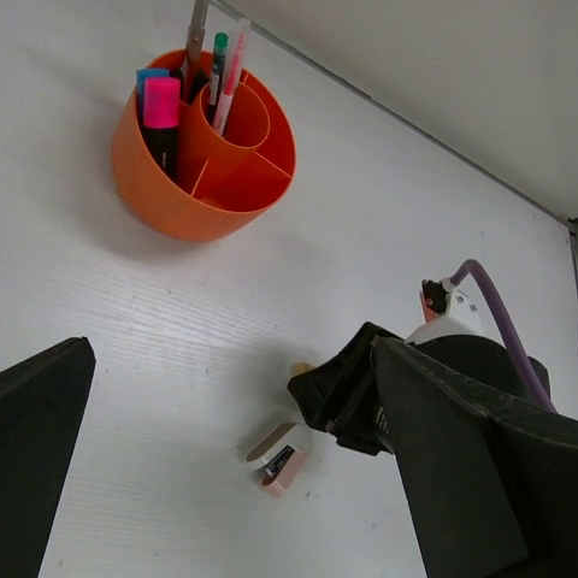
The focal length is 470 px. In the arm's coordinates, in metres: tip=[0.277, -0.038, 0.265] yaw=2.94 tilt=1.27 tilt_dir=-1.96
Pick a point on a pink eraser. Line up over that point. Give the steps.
Pink eraser: at (160, 90)
Where the gripper would land: (77, 413)
Error right in the picture: about 0.010 m
Error up in the picture: about 0.211 m
Picture right, in the arm's axes = (cos(yaw), sin(yaw)) = (cos(2.94), sin(2.94)) = (-0.980, 0.200)
Picture up, in the arm's axes = (-sin(yaw), cos(yaw)) = (-0.200, -0.980)
Move = error right * picture right + error up * picture up = 0.010 * (-0.980, 0.200) + 0.211 * (-0.200, -0.980) = (-0.052, -0.205) m
New position = tip + move = (0.277, -0.038) + (-0.052, -0.205) = (0.225, -0.243) m
Length of the move = sqrt((-0.052)^2 + (-0.205)^2) = 0.211 m
Lined up before moving (within 0.02 m)? 0.211 >= 0.02, so no
